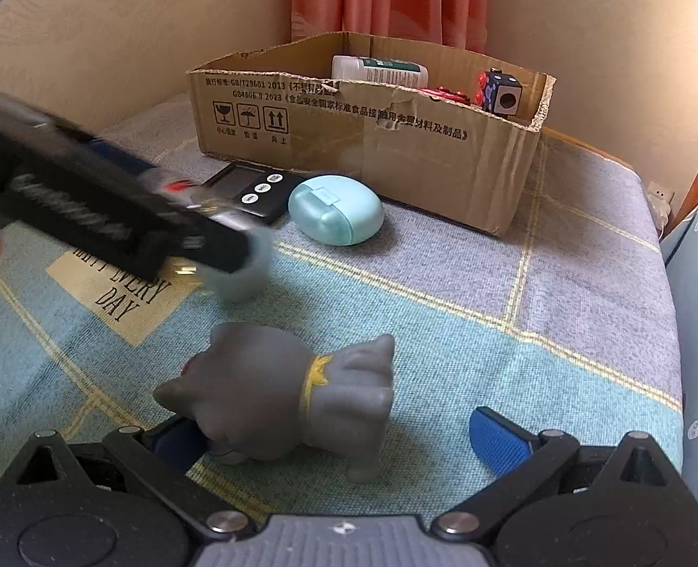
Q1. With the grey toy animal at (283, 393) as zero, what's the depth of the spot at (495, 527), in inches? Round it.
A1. -2in

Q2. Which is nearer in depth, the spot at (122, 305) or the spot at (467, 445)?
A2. The spot at (467, 445)

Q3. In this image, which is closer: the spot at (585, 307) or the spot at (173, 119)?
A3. The spot at (585, 307)

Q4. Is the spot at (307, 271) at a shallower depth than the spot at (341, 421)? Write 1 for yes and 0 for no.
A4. 0

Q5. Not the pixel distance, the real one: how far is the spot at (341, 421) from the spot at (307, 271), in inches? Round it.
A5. 5in

